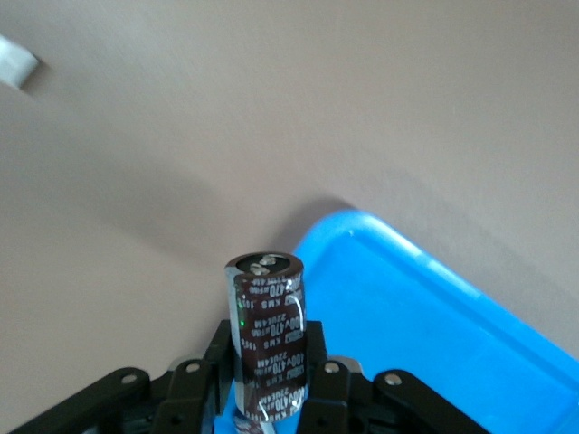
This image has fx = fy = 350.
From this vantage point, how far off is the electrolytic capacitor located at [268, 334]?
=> Its depth is about 12.6 cm.
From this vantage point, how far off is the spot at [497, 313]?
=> Its depth is about 25.7 cm.
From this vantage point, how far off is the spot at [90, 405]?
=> Its depth is about 9.6 cm.
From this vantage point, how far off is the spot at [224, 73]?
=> Its depth is about 24.4 cm.
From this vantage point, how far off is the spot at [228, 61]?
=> Its depth is about 24.3 cm.
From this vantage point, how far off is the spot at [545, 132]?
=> Its depth is about 26.8 cm.
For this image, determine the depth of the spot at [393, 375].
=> Depth: 11.0 cm.
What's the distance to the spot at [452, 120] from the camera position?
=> Its depth is about 26.1 cm.
